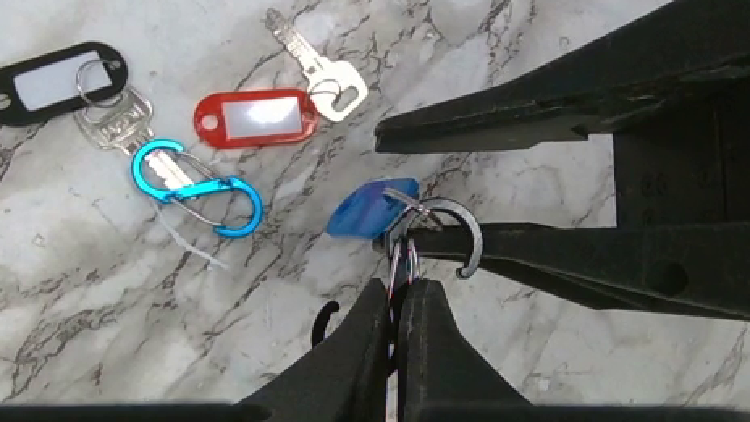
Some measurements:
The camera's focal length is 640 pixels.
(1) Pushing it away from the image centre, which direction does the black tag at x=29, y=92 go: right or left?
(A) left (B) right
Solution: A
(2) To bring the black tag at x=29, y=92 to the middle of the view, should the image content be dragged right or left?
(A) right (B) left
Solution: A
